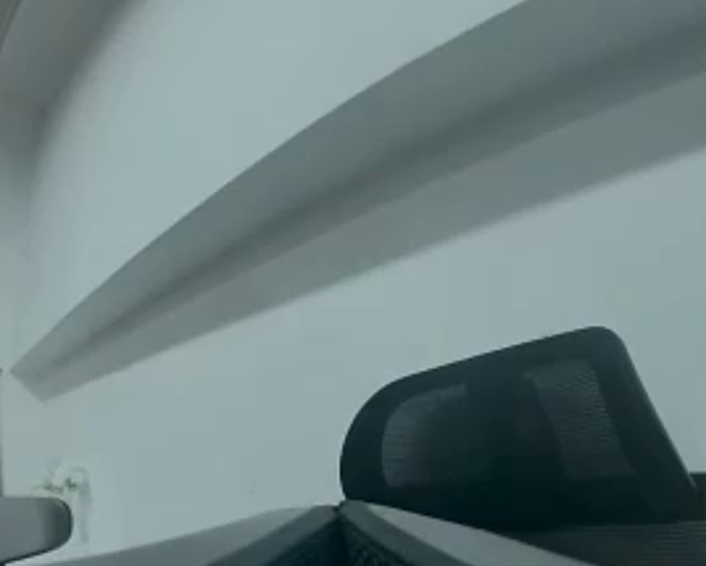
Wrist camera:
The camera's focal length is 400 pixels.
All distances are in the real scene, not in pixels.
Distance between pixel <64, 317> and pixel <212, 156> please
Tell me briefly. 857 millimeters or so.
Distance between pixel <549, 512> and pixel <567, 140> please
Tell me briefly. 467 millimeters or so.
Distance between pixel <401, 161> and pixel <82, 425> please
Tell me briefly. 1445 millimeters or so.
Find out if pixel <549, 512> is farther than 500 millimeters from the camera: no
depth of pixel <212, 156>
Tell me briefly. Close to 659 millimeters.
